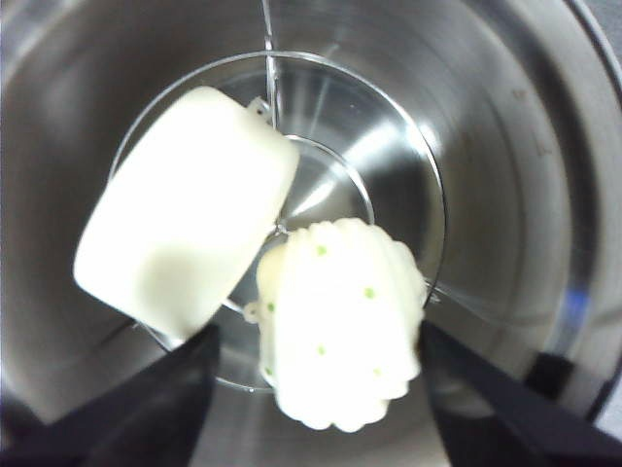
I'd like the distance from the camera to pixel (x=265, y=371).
11.8 cm
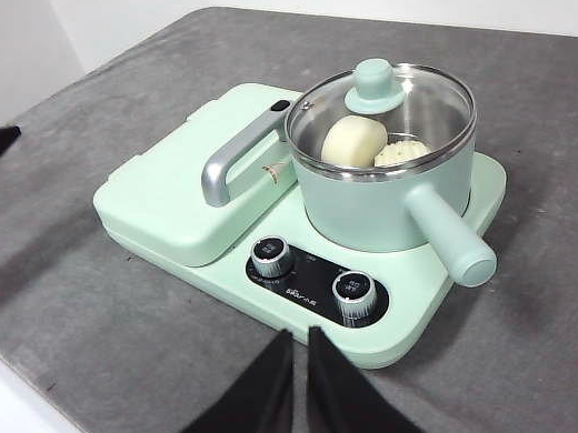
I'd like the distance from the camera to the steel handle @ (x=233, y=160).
45.2 cm
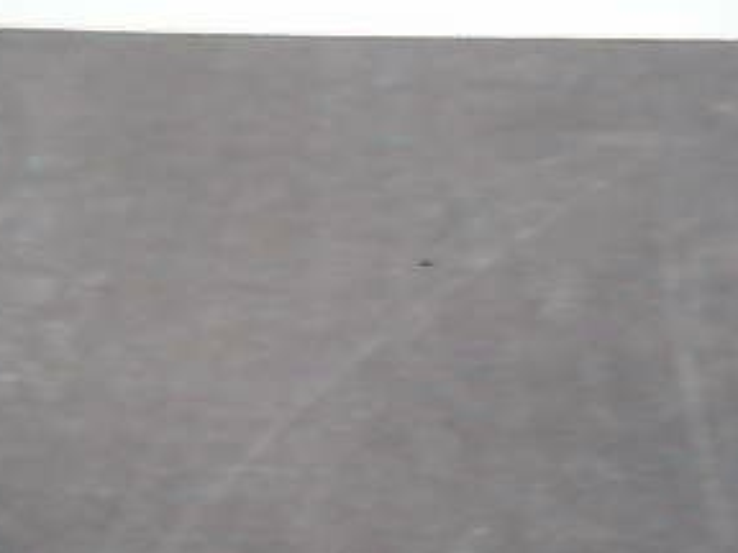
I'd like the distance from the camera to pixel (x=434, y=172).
52.8 cm
